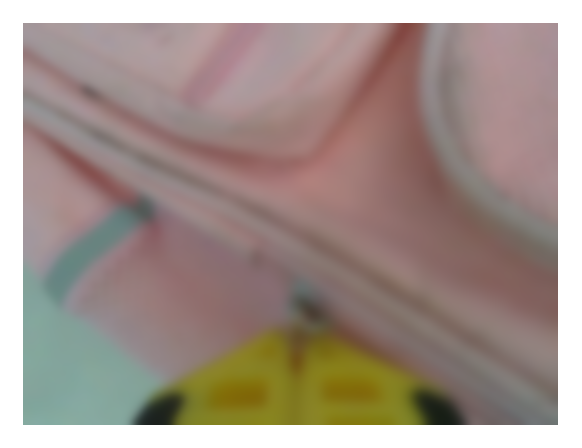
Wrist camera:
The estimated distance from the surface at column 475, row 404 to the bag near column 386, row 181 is 2 in.
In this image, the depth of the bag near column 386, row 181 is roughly 4 in.
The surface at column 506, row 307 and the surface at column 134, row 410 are 6 in apart.
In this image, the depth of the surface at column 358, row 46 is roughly 3 in.
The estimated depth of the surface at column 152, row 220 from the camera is 5 in.
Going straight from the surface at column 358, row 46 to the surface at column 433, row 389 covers 3 in.
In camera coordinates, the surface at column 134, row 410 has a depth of 7 in.
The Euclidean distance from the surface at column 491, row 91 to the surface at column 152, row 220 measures 4 in.
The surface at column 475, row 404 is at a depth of 3 in.
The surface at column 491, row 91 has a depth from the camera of 3 in.
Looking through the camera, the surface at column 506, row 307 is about 3 in away.
